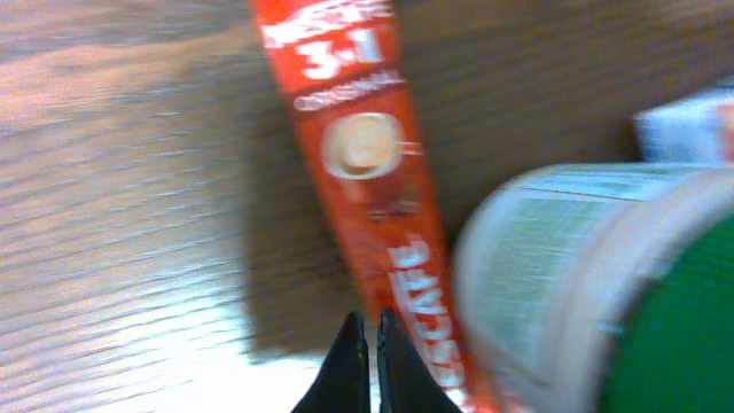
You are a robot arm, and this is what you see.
Operator: What's the range from the camera to point (145, 223) in meters?
Robot: 0.097 metres
Operator: What's the range from the camera to point (622, 236) in meters?
Robot: 0.059 metres
Operator: What's the range from the camera to point (515, 283) in meters?
Robot: 0.073 metres
Operator: What's the range from the camera to point (235, 180) in meters?
Robot: 0.098 metres
Operator: What's the range from the camera to point (328, 139) in meters?
Robot: 0.087 metres
Operator: What's the range from the camera to point (403, 203) in meters?
Robot: 0.089 metres
Operator: What's the distance to point (83, 182) from the camera position in meters?
Robot: 0.095 metres
